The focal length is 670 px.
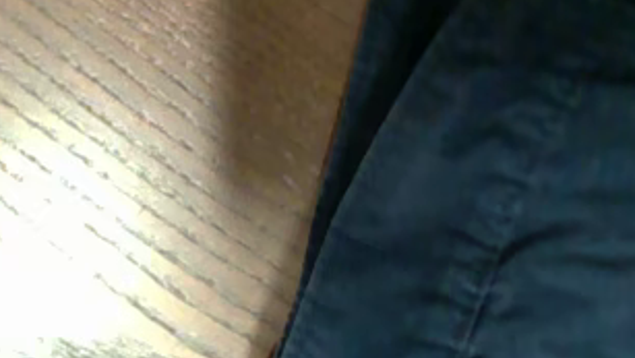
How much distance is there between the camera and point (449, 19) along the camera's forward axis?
18.0 cm

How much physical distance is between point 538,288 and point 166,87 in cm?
12.1

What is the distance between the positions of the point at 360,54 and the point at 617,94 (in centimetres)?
7.5

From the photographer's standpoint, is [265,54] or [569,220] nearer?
[265,54]

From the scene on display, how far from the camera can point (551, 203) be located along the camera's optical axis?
0.194 metres

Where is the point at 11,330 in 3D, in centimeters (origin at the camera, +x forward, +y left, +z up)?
(18.2, 8.3, -4.1)

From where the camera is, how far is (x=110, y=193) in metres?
0.178

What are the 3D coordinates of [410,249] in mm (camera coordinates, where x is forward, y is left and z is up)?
(191, -26, -20)

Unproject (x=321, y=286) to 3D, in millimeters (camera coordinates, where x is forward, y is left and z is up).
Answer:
(190, -1, -30)

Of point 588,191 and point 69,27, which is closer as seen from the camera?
point 69,27

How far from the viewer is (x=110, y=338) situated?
0.610 feet

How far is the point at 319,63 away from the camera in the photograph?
0.582 feet

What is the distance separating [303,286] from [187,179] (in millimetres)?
44

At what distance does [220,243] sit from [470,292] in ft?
0.243

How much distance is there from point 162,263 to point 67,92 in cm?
5.2

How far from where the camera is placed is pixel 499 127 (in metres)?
0.188

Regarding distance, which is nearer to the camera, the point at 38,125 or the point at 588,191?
the point at 38,125

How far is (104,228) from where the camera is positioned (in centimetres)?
17.9

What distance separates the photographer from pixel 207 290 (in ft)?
0.612

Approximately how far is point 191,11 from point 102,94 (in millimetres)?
31

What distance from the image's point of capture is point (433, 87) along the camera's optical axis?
0.183m
